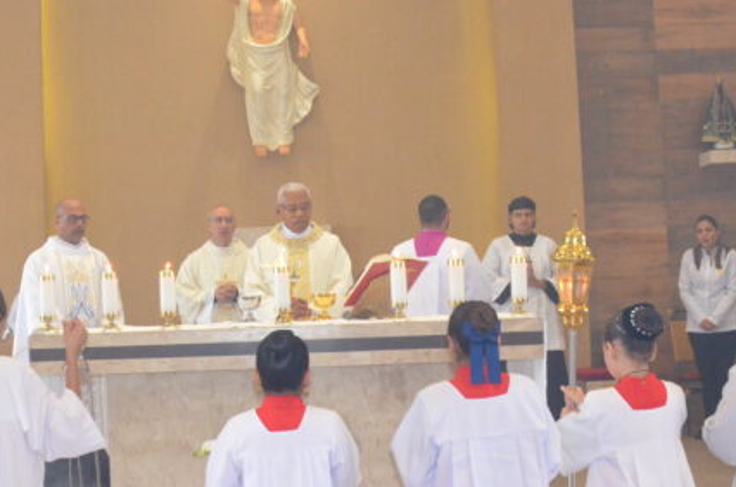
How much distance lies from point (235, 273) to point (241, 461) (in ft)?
11.8

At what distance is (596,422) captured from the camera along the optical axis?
4063mm

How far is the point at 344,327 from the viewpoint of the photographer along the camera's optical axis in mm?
5868

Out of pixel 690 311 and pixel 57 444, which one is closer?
pixel 57 444

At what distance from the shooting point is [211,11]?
1002cm

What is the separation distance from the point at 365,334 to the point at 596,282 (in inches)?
178

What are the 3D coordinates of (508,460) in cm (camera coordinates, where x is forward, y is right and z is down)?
(382, 40, 64)

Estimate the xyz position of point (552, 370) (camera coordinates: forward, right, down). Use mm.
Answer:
(8920, 1235, 868)

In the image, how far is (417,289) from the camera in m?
6.75

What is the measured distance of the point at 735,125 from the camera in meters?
10.1

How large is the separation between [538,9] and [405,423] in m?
6.67

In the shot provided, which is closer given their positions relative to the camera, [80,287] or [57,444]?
[57,444]

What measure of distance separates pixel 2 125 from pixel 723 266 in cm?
552

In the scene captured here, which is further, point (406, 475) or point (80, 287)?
point (80, 287)

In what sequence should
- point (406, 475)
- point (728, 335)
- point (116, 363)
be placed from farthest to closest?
point (728, 335)
point (116, 363)
point (406, 475)

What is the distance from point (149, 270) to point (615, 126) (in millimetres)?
3837

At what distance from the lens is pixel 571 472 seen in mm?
4109

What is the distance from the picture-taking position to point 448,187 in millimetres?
10103

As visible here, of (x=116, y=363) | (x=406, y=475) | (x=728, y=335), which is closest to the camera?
(x=406, y=475)

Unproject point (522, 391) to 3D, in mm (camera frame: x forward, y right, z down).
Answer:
(3875, 451, 440)

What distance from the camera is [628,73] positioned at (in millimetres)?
10269

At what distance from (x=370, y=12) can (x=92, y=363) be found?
5.12 metres

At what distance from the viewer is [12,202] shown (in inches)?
375
